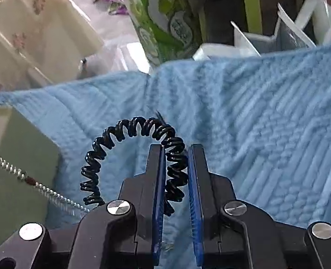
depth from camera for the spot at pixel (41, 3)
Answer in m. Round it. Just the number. 0.71
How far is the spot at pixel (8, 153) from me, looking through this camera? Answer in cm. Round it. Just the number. 28
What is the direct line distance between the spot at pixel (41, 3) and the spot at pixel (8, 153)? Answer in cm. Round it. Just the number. 62
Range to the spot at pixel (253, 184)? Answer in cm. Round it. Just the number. 29
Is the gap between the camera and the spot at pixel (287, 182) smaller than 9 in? No
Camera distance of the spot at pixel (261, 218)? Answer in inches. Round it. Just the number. 3
